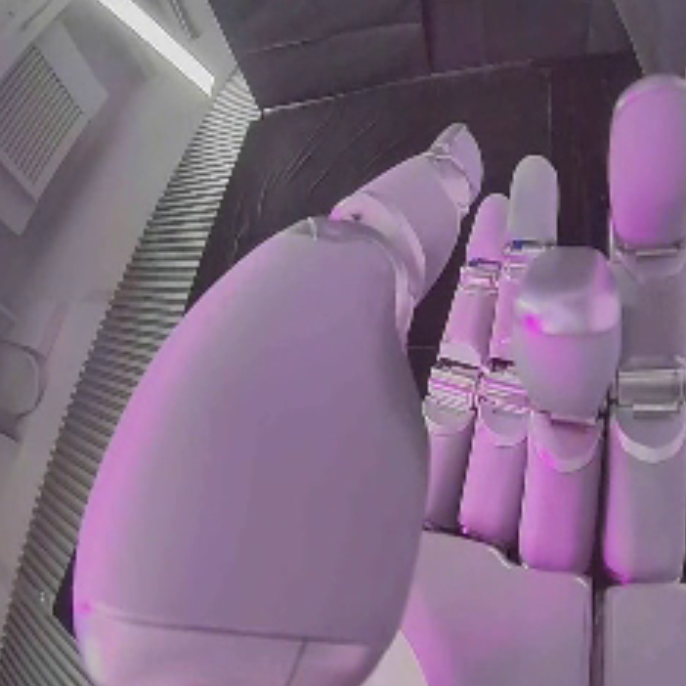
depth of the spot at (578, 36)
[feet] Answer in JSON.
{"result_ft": 3.2}
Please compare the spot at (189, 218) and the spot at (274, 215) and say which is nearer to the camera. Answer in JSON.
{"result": "spot at (274, 215)"}
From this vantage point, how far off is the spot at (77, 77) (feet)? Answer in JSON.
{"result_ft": 5.4}
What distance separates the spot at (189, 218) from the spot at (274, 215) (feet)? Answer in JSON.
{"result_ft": 1.5}
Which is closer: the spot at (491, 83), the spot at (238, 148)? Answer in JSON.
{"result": "spot at (491, 83)"}
